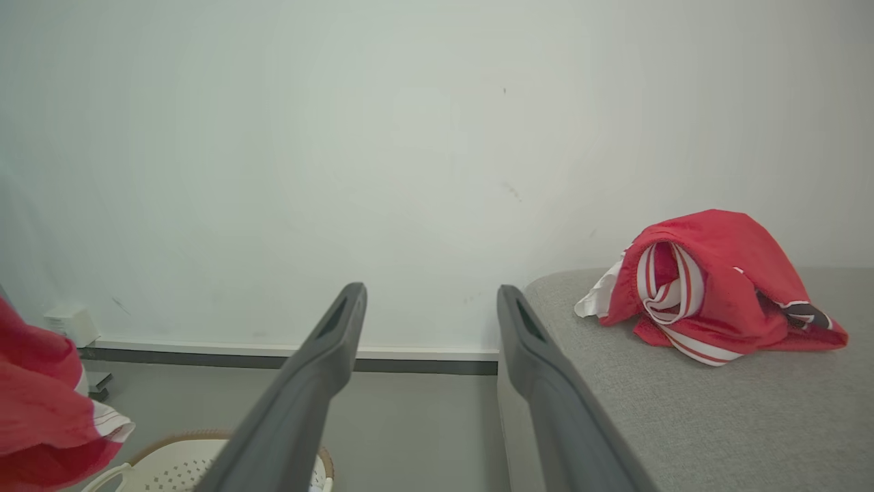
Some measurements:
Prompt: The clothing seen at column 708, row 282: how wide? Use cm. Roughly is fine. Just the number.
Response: 14

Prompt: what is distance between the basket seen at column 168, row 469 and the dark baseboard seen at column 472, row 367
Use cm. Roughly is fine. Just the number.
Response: 57

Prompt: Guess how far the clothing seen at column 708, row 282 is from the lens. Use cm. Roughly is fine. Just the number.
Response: 27

